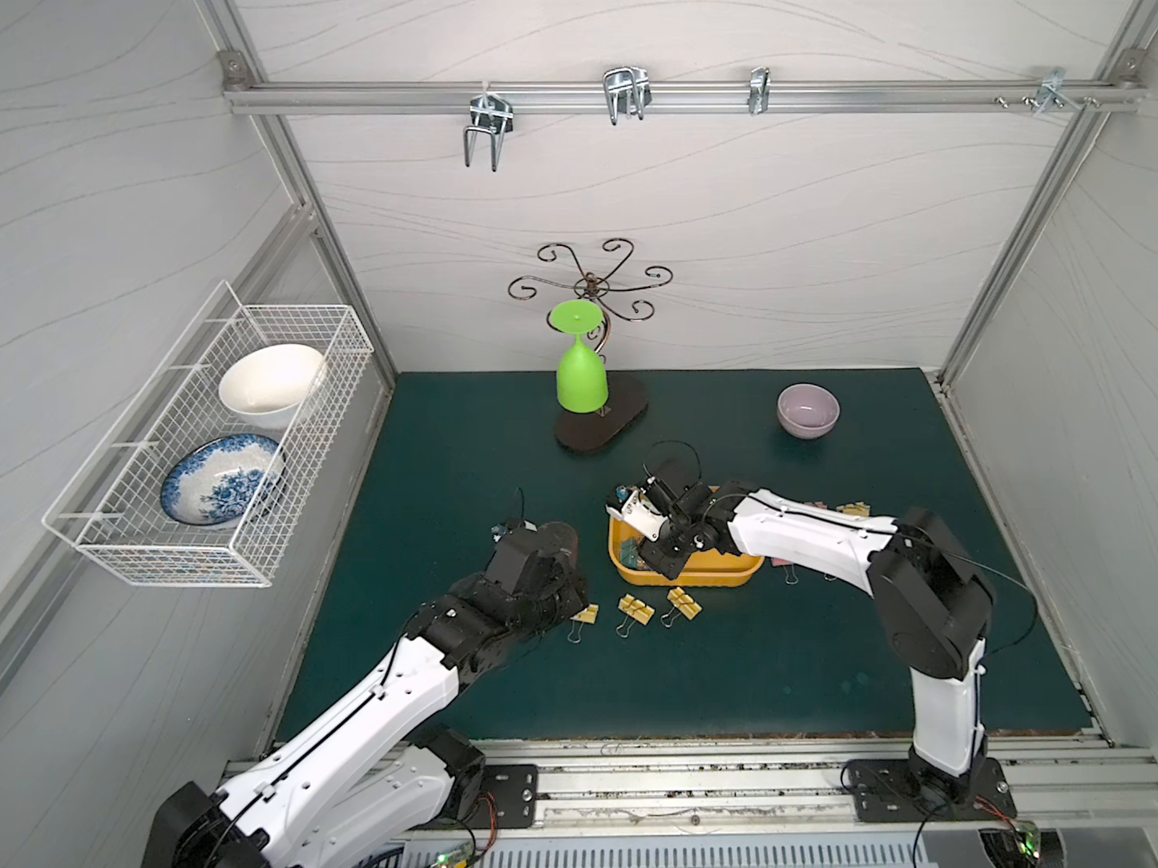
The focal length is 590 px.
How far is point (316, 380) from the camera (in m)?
0.684
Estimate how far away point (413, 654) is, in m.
0.532
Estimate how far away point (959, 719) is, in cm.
58.3
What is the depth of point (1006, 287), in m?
1.081
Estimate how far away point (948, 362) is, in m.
1.249
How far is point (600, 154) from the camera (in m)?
0.921
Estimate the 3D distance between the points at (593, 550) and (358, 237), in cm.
66.8
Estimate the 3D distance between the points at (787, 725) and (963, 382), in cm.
82.7
